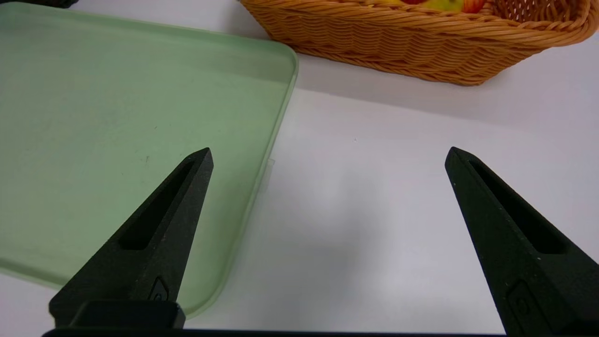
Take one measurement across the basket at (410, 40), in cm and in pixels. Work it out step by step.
Real size ≈ 24.0 cm
Edge pixels: (282, 42), (578, 42)
Apparent size = 578 - 282 = 296 px
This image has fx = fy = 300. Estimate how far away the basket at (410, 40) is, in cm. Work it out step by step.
Distance = focal length × real size / apparent size = 300 × 24.0 / 296 = 24.3 cm
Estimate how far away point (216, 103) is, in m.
0.297
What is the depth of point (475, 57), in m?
0.250
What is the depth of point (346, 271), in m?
0.222
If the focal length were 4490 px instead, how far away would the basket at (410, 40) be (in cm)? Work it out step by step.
Distance = focal length × real size / apparent size = 4490 × 24.0 / 296 = 364.1 cm
